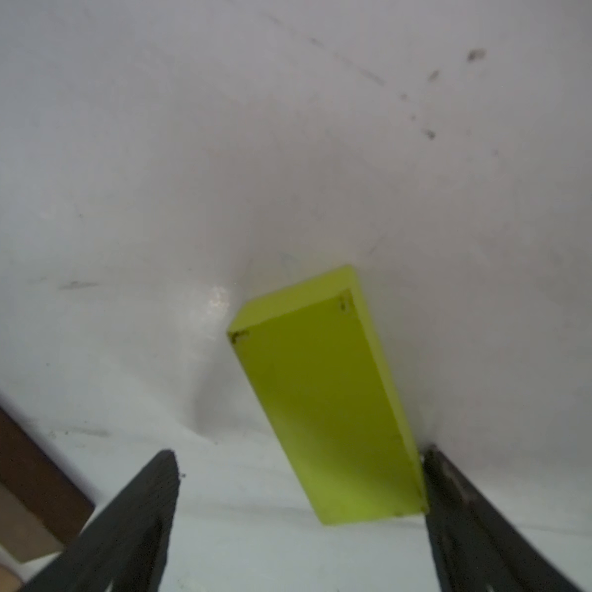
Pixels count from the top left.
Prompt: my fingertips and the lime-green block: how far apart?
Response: 0.045 metres

